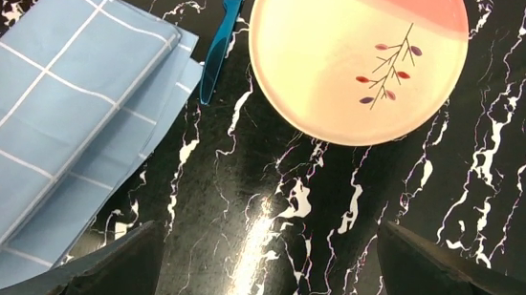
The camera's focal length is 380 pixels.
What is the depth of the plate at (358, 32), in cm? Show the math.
Physical size: about 20.9 cm
Opposite edges: (250, 46), (467, 46)
Apparent size = 467 - 250 = 217 px
Depth = focal length * physical size / apparent size = 380 * 20.9 / 217 = 36.6 cm
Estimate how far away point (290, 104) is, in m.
0.367
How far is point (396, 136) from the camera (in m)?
0.361
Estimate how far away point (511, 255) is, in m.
0.372
